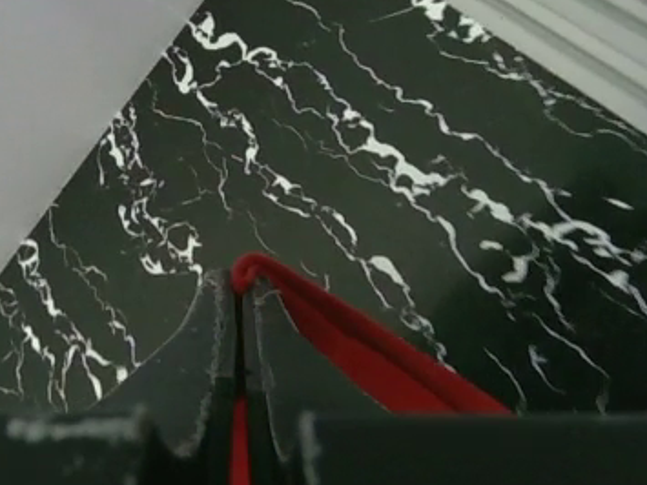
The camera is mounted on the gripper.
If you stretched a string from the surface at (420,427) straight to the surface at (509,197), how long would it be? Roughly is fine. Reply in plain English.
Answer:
Looks like 39 cm.
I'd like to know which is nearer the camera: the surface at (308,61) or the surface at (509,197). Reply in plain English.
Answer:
The surface at (509,197) is closer to the camera.
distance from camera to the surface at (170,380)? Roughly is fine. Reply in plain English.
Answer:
It's 9 cm away.
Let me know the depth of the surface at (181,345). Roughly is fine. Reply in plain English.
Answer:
Its depth is about 11 cm.
